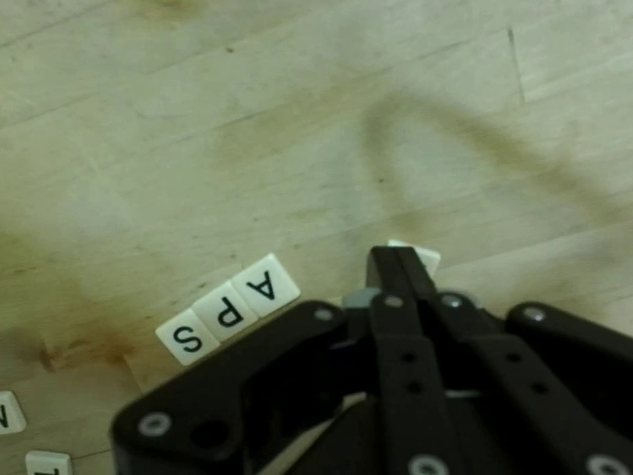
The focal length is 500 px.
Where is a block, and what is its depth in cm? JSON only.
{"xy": [267, 288], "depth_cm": 18.1}
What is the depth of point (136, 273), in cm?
18.7
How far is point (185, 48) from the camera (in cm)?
15.8
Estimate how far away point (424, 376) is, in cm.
9.2
